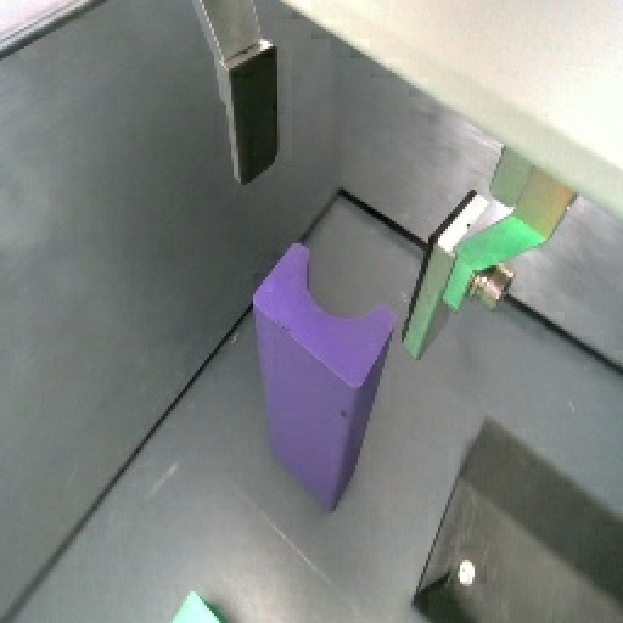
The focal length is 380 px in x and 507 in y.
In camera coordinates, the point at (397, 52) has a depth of 0.077 metres.
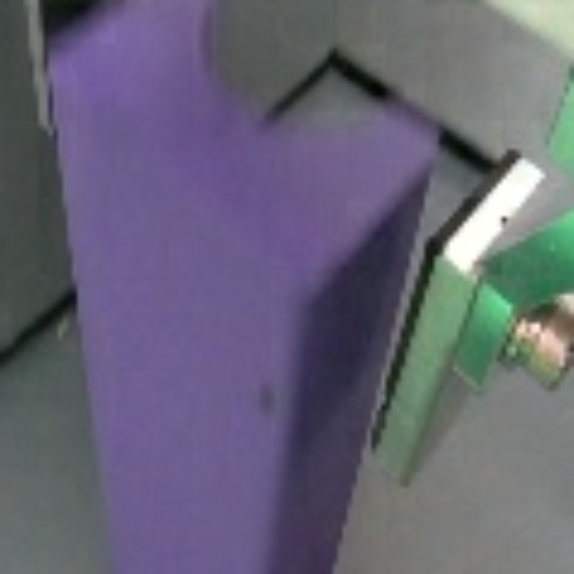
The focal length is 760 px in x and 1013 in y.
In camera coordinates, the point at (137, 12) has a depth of 0.139 metres.
